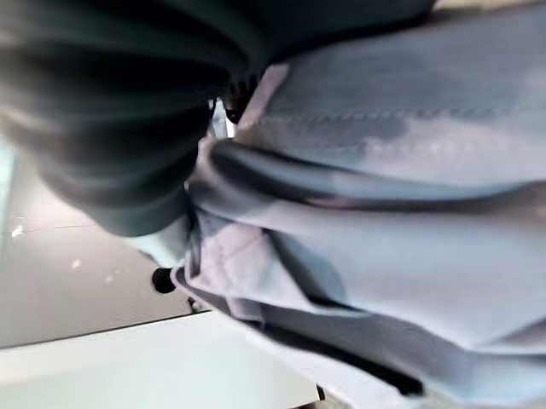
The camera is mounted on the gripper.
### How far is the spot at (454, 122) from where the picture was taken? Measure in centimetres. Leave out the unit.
6.9

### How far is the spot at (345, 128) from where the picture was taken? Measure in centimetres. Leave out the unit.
7.2

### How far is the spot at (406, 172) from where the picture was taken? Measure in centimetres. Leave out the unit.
7.6

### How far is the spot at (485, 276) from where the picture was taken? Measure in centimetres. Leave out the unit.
7.4

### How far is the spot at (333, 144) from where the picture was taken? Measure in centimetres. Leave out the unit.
7.4

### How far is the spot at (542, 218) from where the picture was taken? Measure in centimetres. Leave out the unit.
6.0

